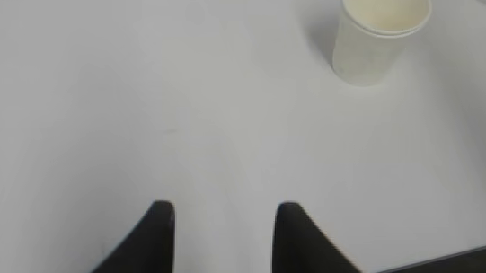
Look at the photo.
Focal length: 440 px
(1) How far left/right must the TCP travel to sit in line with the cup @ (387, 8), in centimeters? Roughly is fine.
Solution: right: 14
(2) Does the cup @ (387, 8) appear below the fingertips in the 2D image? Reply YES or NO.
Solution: NO
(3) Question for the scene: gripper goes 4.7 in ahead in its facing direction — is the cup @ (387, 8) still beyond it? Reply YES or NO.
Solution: YES
